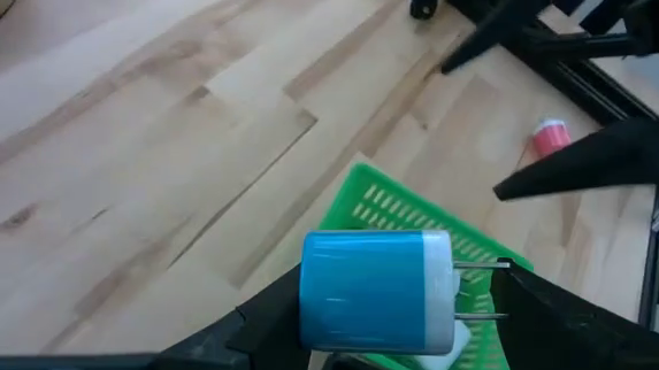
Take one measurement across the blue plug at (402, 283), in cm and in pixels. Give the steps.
Actual size ≈ 2.7 cm
Endpoints: (400, 354), (405, 230)
Size in pixels = √((405 − 400)² + (354 − 230)²) = 124 px
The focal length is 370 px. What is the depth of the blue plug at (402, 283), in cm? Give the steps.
Distance = focal length × actual size / size in pixels = 370 × 2.7 / 124 = 8.1 cm
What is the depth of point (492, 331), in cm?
26.2
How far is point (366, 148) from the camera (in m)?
0.333
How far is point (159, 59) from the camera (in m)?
0.296
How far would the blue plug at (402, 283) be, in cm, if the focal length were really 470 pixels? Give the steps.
Distance = focal length × actual size / size in pixels = 470 × 2.7 / 124 = 10.2 cm
